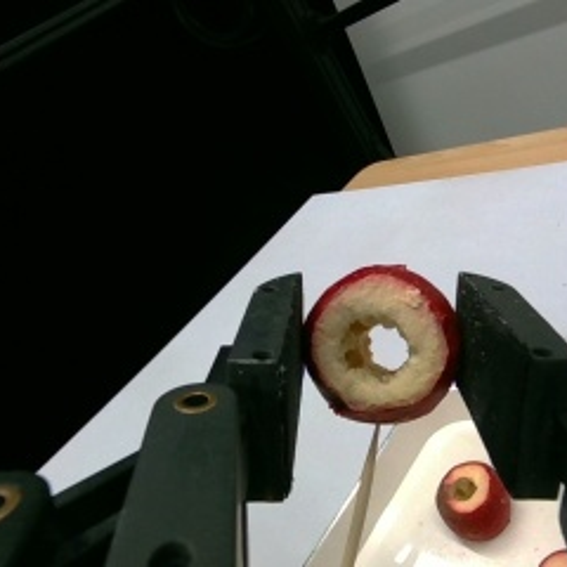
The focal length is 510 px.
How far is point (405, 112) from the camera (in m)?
1.654
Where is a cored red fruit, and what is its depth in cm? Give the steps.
Pixel: (471, 494)
Edge pixels: (435, 500), (509, 500)
Apparent size = 509 - 435 = 74 px
Physical size ~ 2.8 cm
Distance = focal length * physical size / apparent size = 510 * 2.8 / 74 = 19.3 cm
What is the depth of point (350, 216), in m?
0.522
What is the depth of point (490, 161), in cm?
48.9
